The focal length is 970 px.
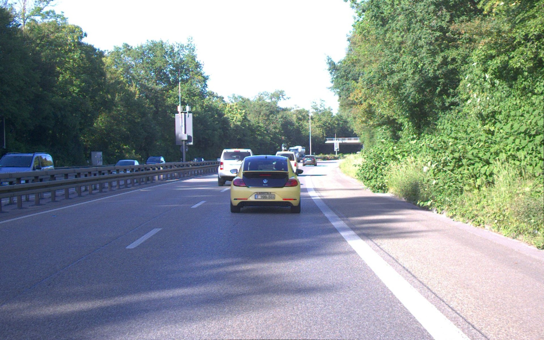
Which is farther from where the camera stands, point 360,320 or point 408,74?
point 408,74

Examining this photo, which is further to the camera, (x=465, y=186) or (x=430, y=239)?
(x=465, y=186)

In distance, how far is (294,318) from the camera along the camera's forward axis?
908cm

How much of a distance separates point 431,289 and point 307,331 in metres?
2.94

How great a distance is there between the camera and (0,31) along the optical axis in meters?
67.1

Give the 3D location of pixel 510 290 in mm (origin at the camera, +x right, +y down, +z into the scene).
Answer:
(2695, 1376, 10873)

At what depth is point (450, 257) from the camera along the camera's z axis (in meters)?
14.3

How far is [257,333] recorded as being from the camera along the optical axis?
819cm

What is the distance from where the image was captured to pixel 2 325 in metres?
8.44

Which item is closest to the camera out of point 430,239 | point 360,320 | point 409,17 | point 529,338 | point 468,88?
point 529,338

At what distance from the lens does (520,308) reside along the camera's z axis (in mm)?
9725

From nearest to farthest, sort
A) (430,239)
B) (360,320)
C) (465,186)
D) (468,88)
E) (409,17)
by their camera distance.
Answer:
1. (360,320)
2. (430,239)
3. (465,186)
4. (468,88)
5. (409,17)

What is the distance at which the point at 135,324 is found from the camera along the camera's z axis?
28.0 ft

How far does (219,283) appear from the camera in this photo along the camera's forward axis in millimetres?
11222

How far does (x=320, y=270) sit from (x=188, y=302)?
9.95ft

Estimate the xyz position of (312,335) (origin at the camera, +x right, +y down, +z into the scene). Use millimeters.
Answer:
(369, 1448, 8361)

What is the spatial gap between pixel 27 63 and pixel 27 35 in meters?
5.73

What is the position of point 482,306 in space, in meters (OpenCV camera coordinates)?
(2.15, 1.41, 9.83)

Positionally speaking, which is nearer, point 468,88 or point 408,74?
point 468,88

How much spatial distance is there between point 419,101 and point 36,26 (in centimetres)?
3584

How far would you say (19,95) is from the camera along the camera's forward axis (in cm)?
6589

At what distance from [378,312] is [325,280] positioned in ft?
7.28

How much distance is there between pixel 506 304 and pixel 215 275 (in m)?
3.70
